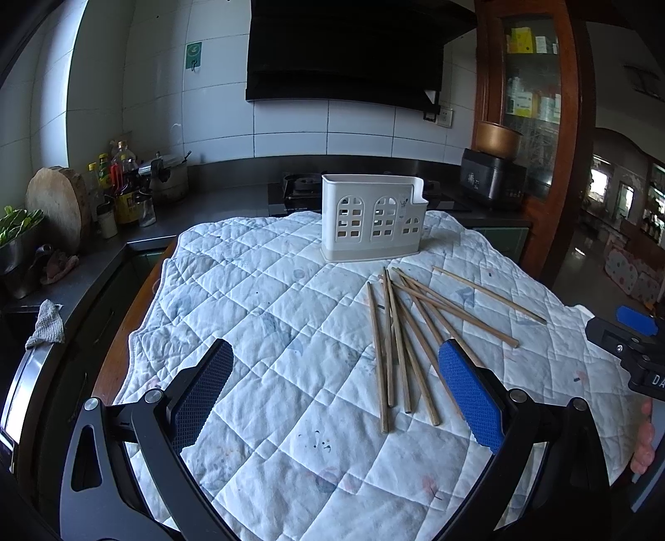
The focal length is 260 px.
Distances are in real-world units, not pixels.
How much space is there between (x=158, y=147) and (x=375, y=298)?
115.0 cm

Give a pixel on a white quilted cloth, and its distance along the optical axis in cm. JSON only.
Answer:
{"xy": [270, 300], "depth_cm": 35.5}

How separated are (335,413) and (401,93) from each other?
1232mm

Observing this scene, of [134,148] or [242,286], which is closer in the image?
[242,286]

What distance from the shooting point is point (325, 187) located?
398 mm

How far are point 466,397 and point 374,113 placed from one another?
1242 millimetres

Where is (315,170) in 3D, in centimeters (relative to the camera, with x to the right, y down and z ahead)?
(-9.1, -44.5, 110.1)

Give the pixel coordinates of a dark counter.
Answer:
(104, 258)

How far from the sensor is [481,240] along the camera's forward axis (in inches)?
22.17

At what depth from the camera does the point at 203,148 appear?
934 mm

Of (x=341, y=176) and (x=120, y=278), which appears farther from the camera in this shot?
(x=120, y=278)

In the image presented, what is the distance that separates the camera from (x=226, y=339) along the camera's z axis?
0.285 meters

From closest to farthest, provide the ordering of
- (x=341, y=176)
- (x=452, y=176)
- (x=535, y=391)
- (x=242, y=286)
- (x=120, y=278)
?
(x=535, y=391) → (x=242, y=286) → (x=341, y=176) → (x=120, y=278) → (x=452, y=176)

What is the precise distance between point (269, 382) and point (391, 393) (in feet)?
0.406

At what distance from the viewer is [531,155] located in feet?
2.964

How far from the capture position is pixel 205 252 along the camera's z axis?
1.537ft

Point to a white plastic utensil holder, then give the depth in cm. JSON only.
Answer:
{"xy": [371, 219], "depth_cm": 42.3}

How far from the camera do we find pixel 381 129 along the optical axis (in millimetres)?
1088

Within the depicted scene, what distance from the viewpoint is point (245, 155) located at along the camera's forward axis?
100.8cm

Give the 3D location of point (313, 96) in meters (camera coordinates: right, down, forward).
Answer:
(-0.090, -0.715, 0.886)

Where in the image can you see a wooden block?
(58, 208)
